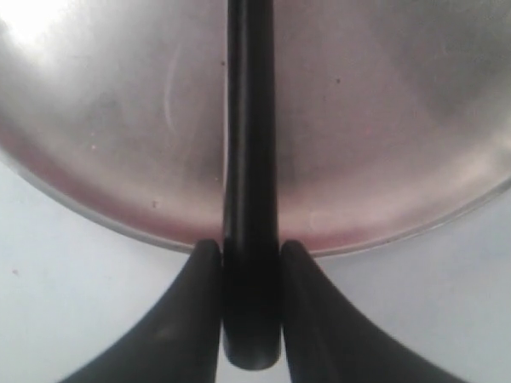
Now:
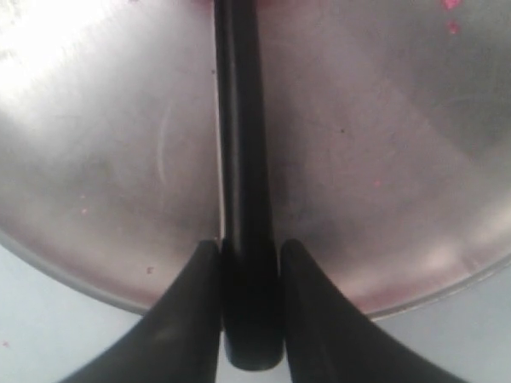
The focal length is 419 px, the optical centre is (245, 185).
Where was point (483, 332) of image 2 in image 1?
[449, 280]
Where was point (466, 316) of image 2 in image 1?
[435, 265]
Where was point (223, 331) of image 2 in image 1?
on the gripper
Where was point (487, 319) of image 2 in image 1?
[453, 269]
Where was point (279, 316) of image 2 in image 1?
on the gripper
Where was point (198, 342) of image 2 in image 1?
on the gripper
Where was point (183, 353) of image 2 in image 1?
on the gripper
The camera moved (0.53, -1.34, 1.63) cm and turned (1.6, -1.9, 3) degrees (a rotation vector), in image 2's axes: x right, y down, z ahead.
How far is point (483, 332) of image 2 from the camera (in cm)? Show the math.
Same point in image 1: (449, 280)
Lens distortion: small
Corrected for the turn = (449, 280) rotated by (-1.6, 1.9, -3) degrees = (473, 283)
Parallax in y = 283 - 332 = -49 px
Pixels from centre = 283 - 185 = 98 px
Depth = (focal length · move down - pixels from centre · move ahead) / parallax = (419 · (-1.34) - 98 · 1.63) / (-49) = (-561.46 - 159.74) / (-49) = -721.2 / (-49) = 14.7 cm
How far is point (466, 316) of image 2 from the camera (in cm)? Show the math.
Same point in image 1: (435, 265)
Lens distortion: small
Corrected for the turn = (435, 265) rotated by (-1.6, 1.9, -3) degrees = (457, 268)
Parallax in y = 268 - 316 = -48 px
Pixels from centre = 268 - 185 = 83 px
Depth = (focal length · move down - pixels from centre · move ahead) / parallax = (419 · (-1.34) - 83 · 1.63) / (-48) = (-561.46 - 135.29) / (-48) = -696.75 / (-48) = 14.5 cm
